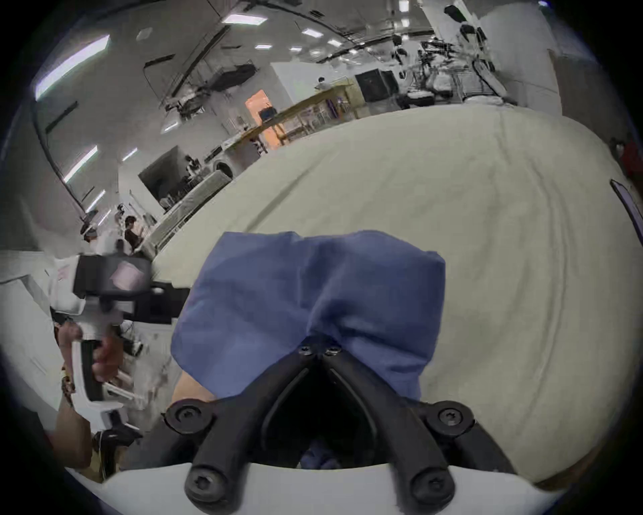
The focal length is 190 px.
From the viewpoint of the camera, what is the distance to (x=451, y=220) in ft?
0.517

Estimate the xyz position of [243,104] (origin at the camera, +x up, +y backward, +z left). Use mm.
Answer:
(6245, -5656, 3194)

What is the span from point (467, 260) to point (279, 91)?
781.0 centimetres

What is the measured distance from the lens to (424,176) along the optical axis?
22.3cm

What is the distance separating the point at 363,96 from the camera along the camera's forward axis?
5551 mm

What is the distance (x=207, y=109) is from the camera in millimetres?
5225

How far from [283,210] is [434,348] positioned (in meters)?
0.302

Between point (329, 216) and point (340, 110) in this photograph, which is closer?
point (329, 216)

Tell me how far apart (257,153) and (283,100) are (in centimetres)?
477.2

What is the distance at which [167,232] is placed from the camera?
1380 millimetres

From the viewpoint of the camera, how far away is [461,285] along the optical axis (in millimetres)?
114

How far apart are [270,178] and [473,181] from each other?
1.790 feet

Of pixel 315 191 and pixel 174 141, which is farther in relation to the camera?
pixel 174 141

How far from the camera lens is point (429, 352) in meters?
0.093

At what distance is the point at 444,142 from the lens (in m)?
0.278

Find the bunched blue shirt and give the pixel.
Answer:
(312, 292)

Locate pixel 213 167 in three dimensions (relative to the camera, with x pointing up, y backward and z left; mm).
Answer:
(1421, -2451, 1702)

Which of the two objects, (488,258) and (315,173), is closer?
(488,258)
